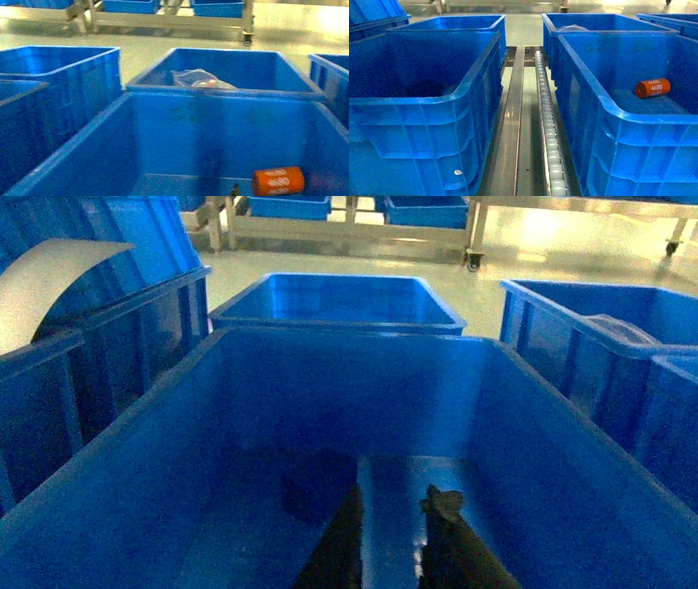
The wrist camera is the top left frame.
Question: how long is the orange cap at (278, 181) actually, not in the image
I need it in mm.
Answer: Roughly 86 millimeters.

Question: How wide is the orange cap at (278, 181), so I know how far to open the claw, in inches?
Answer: That'd be about 1.8 inches.

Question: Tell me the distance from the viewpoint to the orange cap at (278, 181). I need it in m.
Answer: The depth is 0.466 meters.

